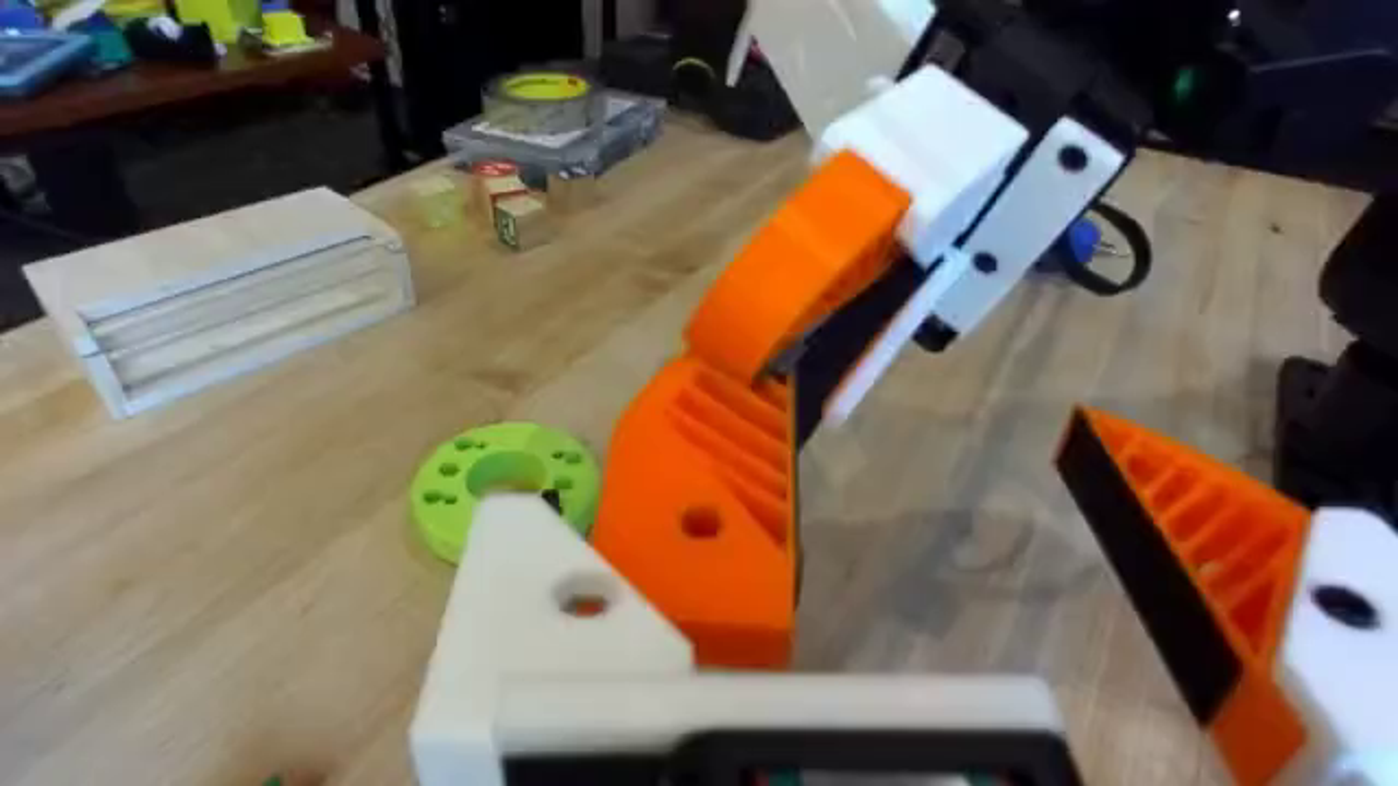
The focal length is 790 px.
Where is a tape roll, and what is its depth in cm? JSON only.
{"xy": [540, 101], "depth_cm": 70.6}
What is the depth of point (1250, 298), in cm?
59.0
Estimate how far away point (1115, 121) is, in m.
0.197
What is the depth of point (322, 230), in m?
0.515
